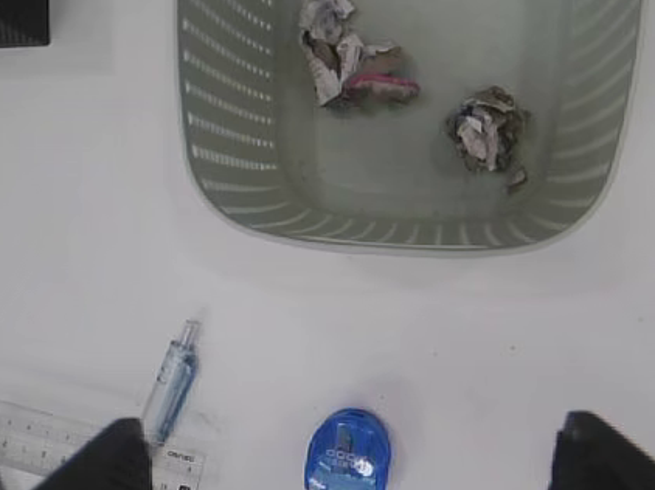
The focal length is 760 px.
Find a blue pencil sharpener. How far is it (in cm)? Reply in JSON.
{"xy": [348, 458], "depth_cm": 33.2}
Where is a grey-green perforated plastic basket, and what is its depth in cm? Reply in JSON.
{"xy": [525, 13], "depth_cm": 33.5}
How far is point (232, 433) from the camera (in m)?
0.36
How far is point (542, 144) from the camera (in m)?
0.33
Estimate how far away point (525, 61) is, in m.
0.33
